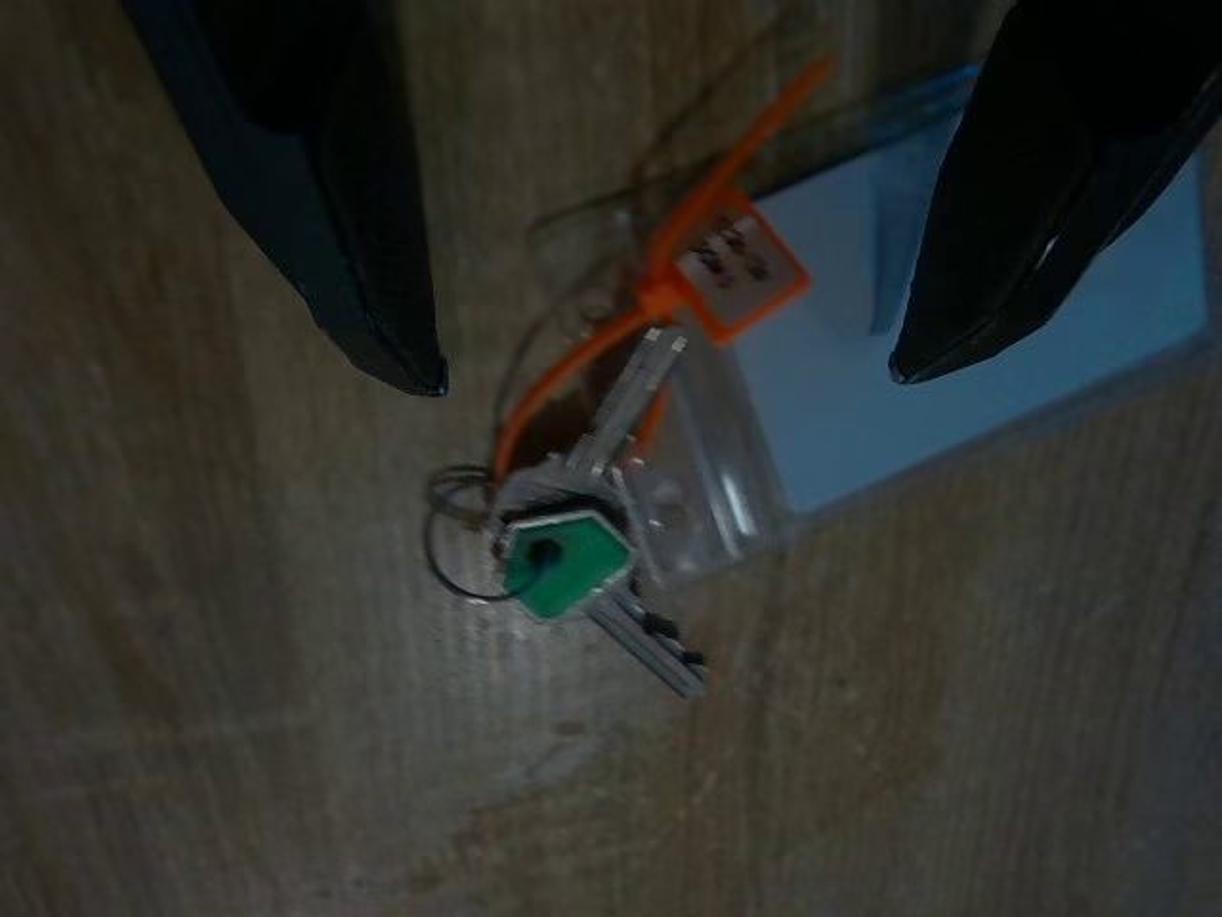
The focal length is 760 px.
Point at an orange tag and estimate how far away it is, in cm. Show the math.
Position in the image: (736, 266)
Edges: (701, 224), (766, 316)
Apparent size = √((766 − 701)² + (316 − 224)²) = 113 px
Real size ≈ 1.7 cm
Distance = focal length × real size / apparent size = 760 × 1.7 / 113 = 11.4 cm
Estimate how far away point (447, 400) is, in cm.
11.9
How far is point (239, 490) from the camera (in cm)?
11.7
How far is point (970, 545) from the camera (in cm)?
15.2
